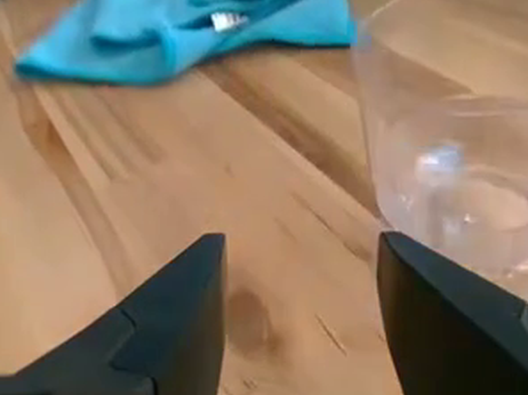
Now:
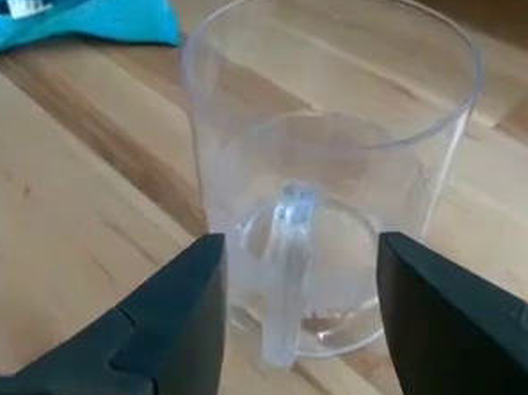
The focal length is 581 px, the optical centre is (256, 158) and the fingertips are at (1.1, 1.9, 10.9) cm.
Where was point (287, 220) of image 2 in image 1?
[447, 191]
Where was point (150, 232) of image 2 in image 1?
[327, 203]
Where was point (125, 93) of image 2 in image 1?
[309, 89]
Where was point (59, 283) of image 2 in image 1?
[253, 244]
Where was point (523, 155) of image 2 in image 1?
out of view
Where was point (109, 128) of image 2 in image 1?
[295, 119]
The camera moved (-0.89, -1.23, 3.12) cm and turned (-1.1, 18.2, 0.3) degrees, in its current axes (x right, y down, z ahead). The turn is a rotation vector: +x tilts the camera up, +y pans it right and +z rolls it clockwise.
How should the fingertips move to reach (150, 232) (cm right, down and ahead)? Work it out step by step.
Match in image 1: (327, 203)
Lens distortion: small
Without the rotation = (327, 203) rotated by (1.1, -18.2, -0.3) degrees = (141, 192)
Shift in y = 192 − 232 = -40 px
Pixels from centre = 192 − 158 = 34 px
Depth = (focal length × move down − pixels from centre × move ahead) ÷ shift = (581 × (-1.23) − 34 × 3.12) ÷ (-40) = (-714.63 − 106.08) ÷ (-40) = -820.71 ÷ (-40) = 20.5 cm
Right of the camera = (x − centre x) × depth ÷ focal length = (150 − 256) × 20.5 ÷ 581 = -3.7 cm
Down from the camera = (y − centre y) × depth ÷ focal length = (232 − 158) × 20.5 ÷ 581 = 2.6 cm
From the fingertips = (right, down, depth) − fingertips = (-3.7, 2.6, 20.5) − (1.1, 1.9, 10.9) = (-4.8, 0.7, 9.6) cm
Between the fingers? no
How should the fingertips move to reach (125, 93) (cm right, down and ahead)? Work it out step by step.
Match in image 1: (309, 89)
Lens distortion: small
Without the rotation = (309, 89) rotated by (1.1, -18.2, -0.3) degrees = (121, 76)
Shift in y = 76 − 93 = -17 px
Pixels from centre = 76 − 158 = -82 px
Depth = (focal length × move down − pixels from centre × move ahead) ÷ shift = (581 × (-1.23) − (-82) × 3.12) ÷ (-17) = (-714.63 − (-255.84)) ÷ (-17) = -458.79 ÷ (-17) = 27.0 cm
Right of the camera = (x − centre x) × depth ÷ focal length = (125 − 256) × 27.0 ÷ 581 = -6.1 cm
Down from the camera = (y − centre y) × depth ÷ focal length = (93 − 158) × 27.0 ÷ 581 = -3.0 cm
From the fingertips = (right, down, depth) − fingertips = (-6.1, -3.0, 27.0) − (1.1, 1.9, 10.9) = (-7.2, -4.9, 16.1) cm
Between the fingers? no
